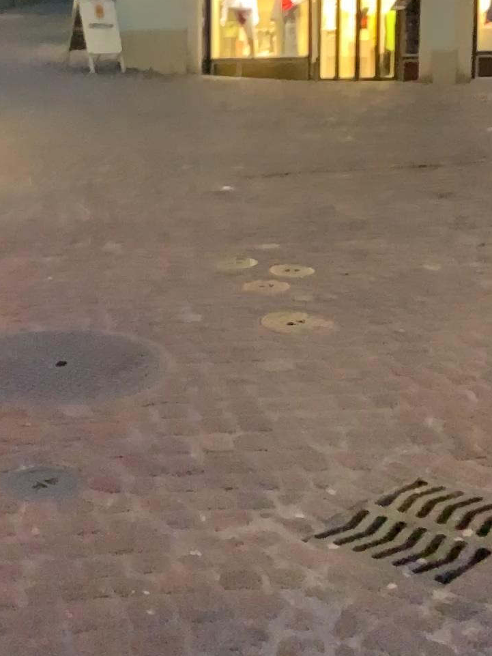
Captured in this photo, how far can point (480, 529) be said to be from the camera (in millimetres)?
2584

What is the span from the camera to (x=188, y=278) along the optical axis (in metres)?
4.53

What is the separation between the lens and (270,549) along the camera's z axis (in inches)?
97.3

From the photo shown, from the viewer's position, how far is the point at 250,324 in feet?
13.1

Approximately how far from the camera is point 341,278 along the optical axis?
15.0 ft

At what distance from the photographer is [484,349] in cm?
376

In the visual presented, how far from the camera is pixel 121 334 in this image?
3843 mm

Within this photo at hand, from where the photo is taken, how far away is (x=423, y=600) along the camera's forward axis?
7.38 ft

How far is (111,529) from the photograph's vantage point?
2.52 metres
